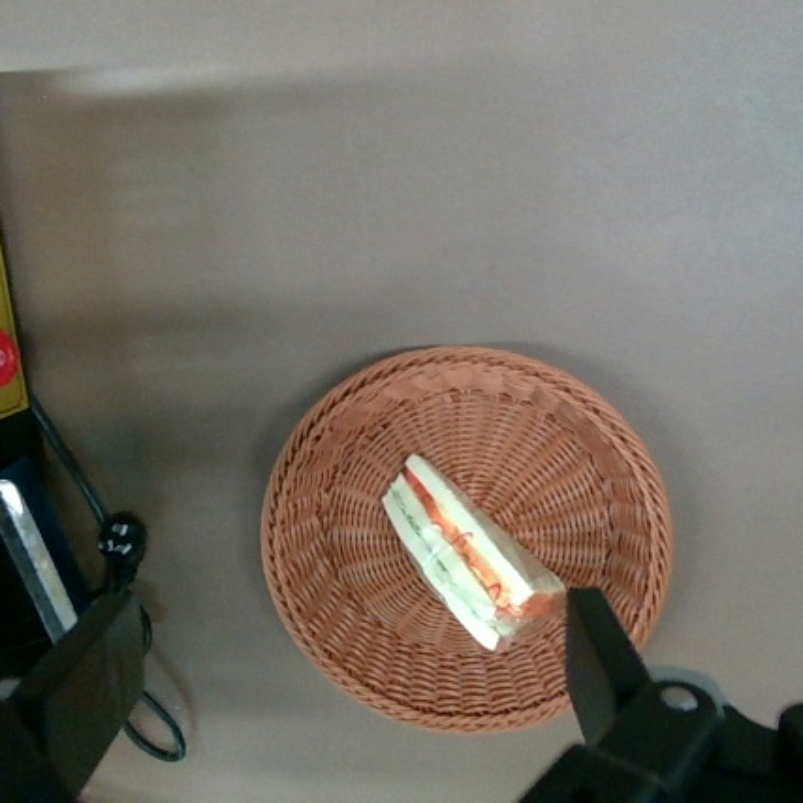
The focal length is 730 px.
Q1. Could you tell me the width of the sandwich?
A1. 6.0 cm

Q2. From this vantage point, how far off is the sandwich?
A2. 48.4 cm

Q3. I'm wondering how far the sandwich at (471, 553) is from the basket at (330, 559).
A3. 14.2 cm

